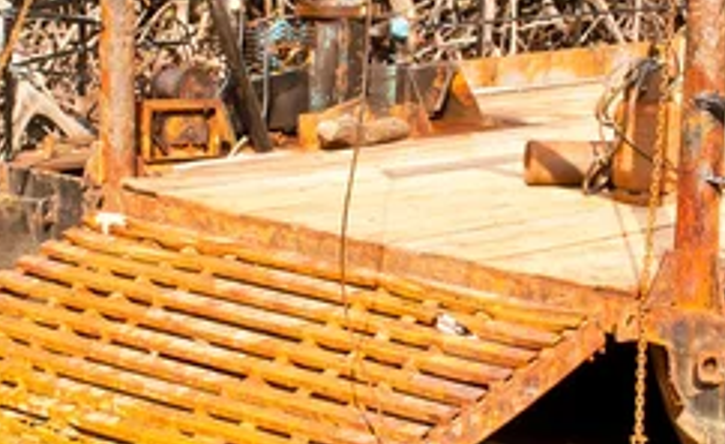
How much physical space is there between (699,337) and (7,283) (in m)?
2.65

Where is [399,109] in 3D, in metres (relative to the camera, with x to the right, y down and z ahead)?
(0.18, -0.55, 9.56)

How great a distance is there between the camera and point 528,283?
653 cm

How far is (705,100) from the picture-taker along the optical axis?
20.2ft

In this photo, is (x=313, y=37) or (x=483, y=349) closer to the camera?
(x=483, y=349)

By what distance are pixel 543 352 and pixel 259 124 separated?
3175 millimetres

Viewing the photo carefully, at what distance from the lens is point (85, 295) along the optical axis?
7105 mm

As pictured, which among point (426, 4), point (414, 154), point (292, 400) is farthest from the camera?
point (426, 4)

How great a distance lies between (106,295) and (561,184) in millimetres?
2120

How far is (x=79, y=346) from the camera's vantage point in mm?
6701

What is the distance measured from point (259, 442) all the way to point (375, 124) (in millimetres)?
3560

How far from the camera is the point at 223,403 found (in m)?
6.20

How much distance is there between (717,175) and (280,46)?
562 centimetres

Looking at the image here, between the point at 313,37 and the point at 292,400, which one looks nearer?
the point at 292,400

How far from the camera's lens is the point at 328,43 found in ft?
30.3

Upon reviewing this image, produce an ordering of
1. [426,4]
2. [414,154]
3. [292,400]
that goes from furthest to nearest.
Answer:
1. [426,4]
2. [414,154]
3. [292,400]

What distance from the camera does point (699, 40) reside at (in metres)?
6.16

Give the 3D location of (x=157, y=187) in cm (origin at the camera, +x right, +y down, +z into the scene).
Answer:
(-83, -14, 783)

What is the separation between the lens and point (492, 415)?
19.6 feet

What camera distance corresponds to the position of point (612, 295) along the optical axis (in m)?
6.31

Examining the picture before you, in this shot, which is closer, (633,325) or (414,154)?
(633,325)

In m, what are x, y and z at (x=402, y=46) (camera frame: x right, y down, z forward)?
(0.26, -1.13, 12.49)

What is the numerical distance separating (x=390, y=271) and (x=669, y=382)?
1086 mm
